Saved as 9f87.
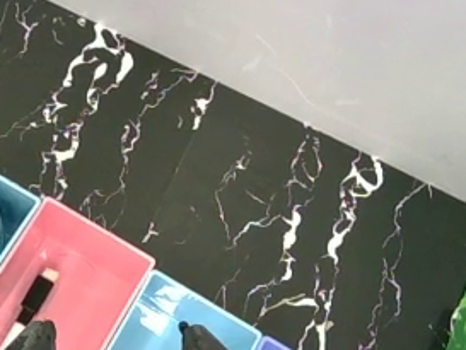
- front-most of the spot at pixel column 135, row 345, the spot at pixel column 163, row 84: the spot at pixel column 135, row 345
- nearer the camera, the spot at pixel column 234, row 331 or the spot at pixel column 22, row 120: the spot at pixel column 234, row 331
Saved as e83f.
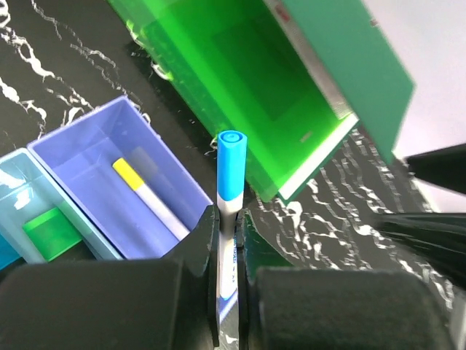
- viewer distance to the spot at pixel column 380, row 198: 45.6cm
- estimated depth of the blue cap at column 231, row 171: 12.1cm
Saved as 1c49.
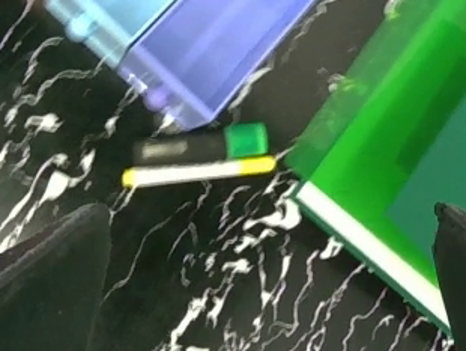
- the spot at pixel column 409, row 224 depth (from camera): 39.5cm
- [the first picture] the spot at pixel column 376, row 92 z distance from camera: 47.1cm
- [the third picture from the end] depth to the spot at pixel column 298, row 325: 46.9cm
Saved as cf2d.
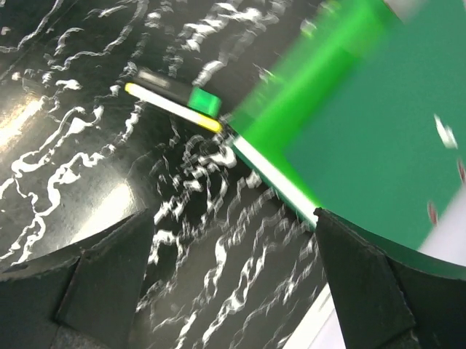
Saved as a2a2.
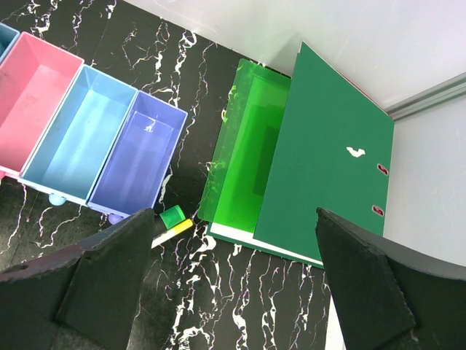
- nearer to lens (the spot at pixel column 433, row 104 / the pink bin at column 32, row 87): the pink bin at column 32, row 87
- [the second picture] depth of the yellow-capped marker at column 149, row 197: 26.2cm
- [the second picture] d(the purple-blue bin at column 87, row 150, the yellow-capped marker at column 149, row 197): 6.8cm
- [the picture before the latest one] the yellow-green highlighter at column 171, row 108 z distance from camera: 36.4cm
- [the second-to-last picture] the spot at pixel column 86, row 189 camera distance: 34.6cm
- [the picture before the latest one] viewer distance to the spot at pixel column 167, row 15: 36.0cm
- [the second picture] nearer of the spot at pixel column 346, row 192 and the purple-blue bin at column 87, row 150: the purple-blue bin at column 87, row 150
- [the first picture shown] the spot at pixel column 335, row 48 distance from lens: 44.8cm
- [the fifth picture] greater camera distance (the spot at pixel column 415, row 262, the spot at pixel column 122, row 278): the spot at pixel column 122, row 278
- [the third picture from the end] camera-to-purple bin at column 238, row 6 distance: 50.0cm
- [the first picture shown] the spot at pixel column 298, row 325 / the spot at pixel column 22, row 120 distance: 24.0cm
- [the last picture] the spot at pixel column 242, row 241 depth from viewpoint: 48.3cm
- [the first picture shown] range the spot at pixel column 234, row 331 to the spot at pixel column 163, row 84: 20.1cm
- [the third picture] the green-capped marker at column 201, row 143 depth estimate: 47.9cm
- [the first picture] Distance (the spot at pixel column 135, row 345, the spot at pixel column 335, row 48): 22.8cm
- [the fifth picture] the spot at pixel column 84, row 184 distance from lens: 40.5cm
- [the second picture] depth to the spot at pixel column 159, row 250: 26.0cm
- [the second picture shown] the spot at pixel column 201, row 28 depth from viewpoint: 34.6cm
